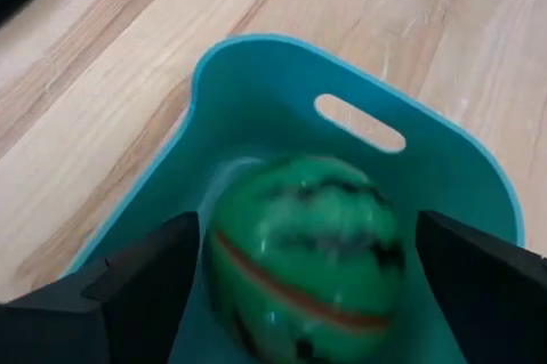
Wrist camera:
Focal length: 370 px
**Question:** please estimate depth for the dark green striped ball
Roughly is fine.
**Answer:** 4 inches.

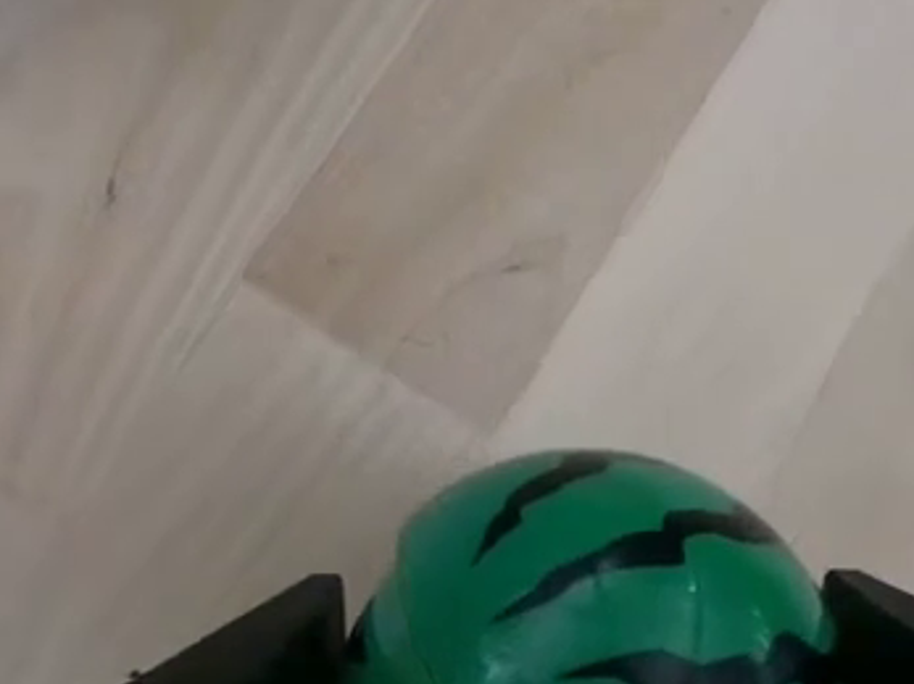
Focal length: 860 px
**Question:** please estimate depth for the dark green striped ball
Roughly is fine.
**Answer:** 3 inches.

